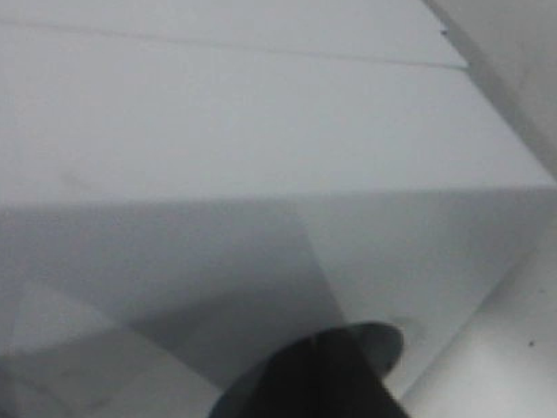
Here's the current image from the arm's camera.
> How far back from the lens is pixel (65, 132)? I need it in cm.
Around 7.2 centimetres.
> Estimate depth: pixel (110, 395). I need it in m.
About 0.090 metres.
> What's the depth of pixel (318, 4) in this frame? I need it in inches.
4.7 inches.
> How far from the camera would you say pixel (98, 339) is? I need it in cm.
8.1 centimetres or so.
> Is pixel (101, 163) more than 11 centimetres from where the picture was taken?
no
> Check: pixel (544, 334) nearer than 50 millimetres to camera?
no
